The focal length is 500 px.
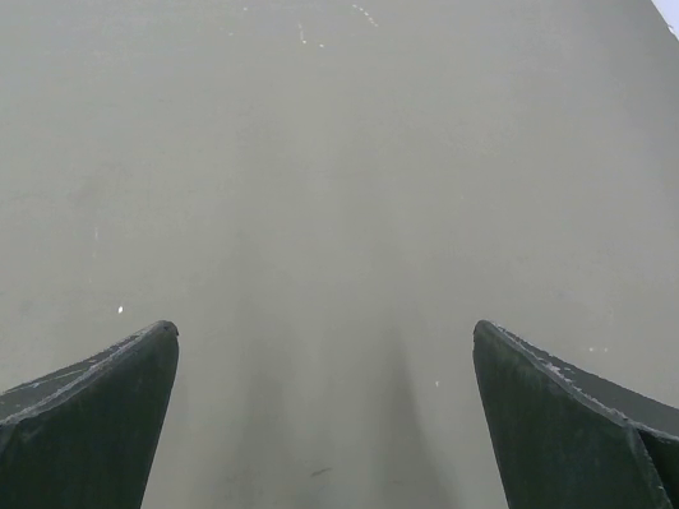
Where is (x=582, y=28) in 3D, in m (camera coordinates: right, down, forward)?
(0.169, -0.157, 0.348)

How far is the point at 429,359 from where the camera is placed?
0.22m

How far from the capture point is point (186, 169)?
278mm

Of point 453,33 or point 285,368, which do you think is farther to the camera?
point 453,33

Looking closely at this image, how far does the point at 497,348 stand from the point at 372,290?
113 mm

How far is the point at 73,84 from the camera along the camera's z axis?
0.31m

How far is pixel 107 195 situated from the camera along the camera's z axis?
0.880ft

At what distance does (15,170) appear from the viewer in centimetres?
27.7

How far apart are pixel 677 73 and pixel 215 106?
0.30 m

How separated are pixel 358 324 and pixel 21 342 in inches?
6.07

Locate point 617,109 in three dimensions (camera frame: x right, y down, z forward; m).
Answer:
(0.171, -0.089, 0.307)

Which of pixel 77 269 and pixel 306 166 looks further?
pixel 306 166

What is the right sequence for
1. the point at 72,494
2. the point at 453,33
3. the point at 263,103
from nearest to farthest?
the point at 72,494
the point at 263,103
the point at 453,33

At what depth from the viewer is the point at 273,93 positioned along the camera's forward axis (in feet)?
1.02

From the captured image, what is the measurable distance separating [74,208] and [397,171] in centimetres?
17.5

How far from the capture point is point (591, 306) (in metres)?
0.24

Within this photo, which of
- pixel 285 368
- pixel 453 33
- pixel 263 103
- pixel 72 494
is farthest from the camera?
pixel 453 33

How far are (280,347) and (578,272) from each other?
0.494 ft

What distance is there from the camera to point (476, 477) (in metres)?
0.20

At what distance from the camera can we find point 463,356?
0.22m

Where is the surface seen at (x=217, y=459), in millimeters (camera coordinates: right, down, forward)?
(-49, 83, 199)
